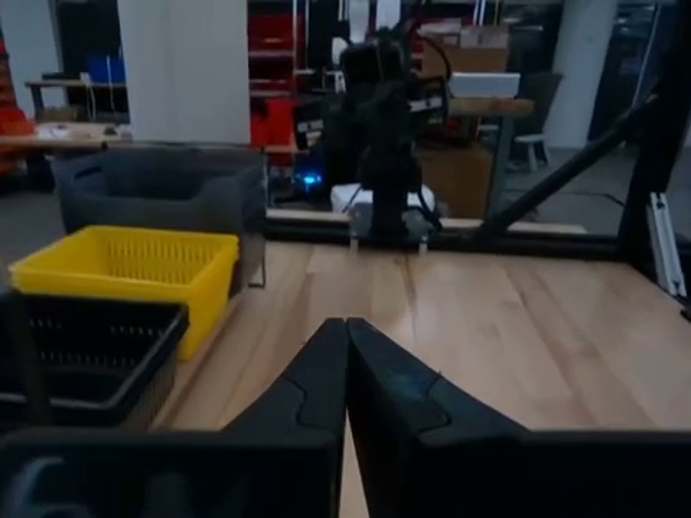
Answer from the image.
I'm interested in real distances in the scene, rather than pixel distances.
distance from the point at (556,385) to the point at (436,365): 4.2 inches.
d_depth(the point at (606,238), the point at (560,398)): 13.8 inches.
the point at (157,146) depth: 21.2 inches.
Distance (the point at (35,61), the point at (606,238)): 195.8 inches.
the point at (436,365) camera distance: 18.4 inches.
